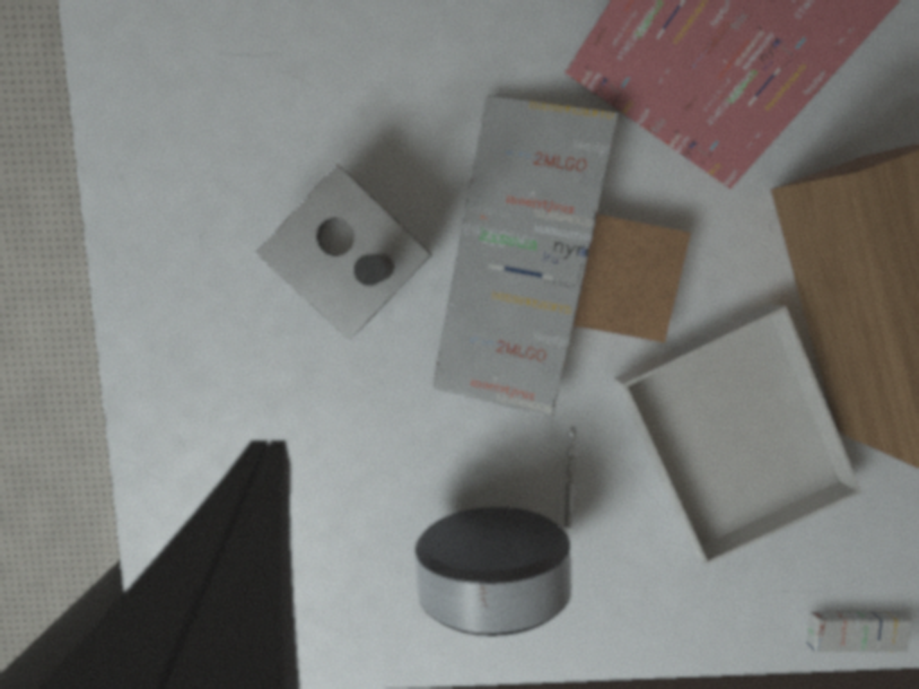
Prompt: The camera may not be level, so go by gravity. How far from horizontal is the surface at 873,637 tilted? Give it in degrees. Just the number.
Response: 0

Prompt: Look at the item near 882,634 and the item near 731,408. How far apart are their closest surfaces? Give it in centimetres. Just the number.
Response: 7.2

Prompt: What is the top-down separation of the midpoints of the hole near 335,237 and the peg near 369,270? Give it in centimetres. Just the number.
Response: 2.7

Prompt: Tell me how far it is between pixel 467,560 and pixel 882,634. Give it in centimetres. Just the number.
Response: 28.2

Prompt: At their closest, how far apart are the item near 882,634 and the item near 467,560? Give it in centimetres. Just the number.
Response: 17.2

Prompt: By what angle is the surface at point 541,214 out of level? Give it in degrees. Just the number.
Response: 15

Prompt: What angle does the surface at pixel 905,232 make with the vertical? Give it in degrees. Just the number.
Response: 90

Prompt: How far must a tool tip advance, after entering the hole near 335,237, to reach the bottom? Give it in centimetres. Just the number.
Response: 1.4

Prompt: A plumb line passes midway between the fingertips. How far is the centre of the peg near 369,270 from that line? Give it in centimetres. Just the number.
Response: 3.3

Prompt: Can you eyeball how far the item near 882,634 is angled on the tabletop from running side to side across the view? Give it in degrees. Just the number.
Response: 1

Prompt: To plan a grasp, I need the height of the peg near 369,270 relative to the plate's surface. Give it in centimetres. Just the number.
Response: 5.1

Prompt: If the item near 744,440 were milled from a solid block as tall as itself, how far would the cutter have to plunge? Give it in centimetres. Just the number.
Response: 1.7

